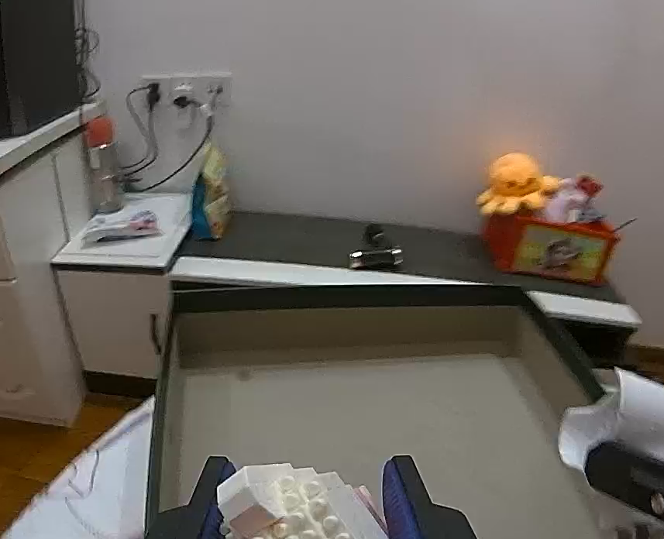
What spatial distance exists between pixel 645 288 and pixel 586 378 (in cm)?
148.8

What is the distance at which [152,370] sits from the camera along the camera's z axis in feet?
3.818

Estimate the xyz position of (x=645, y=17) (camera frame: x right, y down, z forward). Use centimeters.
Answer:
(89.6, -77.0, 101.7)

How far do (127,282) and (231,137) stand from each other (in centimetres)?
48.9

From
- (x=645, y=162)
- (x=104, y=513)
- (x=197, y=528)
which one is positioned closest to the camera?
(x=197, y=528)

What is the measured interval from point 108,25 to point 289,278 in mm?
862

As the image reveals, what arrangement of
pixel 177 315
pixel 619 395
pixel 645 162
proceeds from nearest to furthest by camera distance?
pixel 619 395
pixel 177 315
pixel 645 162

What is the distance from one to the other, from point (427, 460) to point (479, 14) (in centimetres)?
116.9

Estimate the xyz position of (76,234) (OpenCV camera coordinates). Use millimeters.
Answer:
(-649, -111, 1102)

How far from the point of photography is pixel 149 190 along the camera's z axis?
1305 mm

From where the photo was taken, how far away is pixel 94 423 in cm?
111.5

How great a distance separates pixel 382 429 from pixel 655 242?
1.522 m

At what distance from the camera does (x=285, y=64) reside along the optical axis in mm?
1158

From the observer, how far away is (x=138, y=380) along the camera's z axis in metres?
1.184

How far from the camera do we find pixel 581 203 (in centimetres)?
120.3

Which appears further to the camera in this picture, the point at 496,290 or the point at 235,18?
the point at 235,18

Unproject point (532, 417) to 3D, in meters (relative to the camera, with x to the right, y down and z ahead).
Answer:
(0.152, 0.105, 0.322)

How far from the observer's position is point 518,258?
1.174m

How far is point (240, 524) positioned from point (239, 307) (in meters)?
0.256

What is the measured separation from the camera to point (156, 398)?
0.766ft

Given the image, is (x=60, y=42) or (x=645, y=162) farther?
(x=645, y=162)

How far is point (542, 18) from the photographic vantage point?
1065 mm
